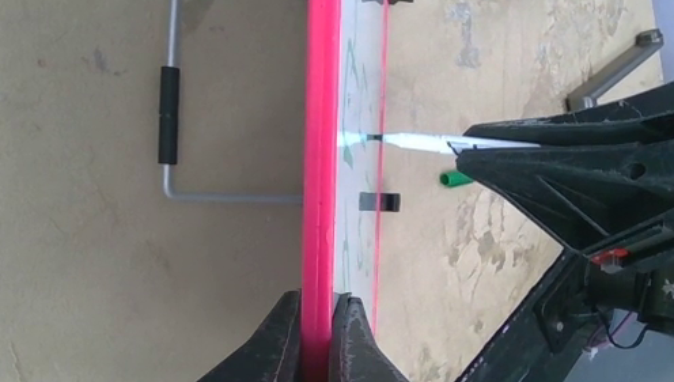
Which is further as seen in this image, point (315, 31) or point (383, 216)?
point (383, 216)

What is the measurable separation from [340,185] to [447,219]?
384 mm

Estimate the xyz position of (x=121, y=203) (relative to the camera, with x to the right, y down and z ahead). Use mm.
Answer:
(-116, 7, 318)

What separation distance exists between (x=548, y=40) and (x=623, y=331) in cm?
38.5

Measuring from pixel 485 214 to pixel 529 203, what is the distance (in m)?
0.237

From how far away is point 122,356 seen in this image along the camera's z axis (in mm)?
324

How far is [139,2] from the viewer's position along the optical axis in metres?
0.316

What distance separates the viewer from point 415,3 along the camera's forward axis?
17.65 inches

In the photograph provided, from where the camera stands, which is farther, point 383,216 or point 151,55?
point 383,216

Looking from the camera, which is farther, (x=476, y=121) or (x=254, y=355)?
(x=476, y=121)

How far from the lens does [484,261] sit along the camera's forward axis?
0.529m

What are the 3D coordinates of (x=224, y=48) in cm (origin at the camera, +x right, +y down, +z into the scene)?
(-6.6, -8.4, 34.9)

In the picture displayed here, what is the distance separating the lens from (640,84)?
694mm

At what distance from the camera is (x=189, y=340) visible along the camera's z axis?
1.143ft

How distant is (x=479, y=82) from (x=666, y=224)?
0.899 ft

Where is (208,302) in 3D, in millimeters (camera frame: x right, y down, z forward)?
(-78, 68, 355)

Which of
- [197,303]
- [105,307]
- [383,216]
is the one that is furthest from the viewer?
[383,216]

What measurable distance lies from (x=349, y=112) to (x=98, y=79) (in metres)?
0.214

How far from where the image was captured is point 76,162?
303 millimetres

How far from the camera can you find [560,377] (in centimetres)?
62.4

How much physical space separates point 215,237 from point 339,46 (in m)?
0.261

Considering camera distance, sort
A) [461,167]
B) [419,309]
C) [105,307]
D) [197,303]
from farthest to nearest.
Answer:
[419,309]
[197,303]
[105,307]
[461,167]

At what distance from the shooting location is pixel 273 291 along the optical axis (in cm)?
38.5
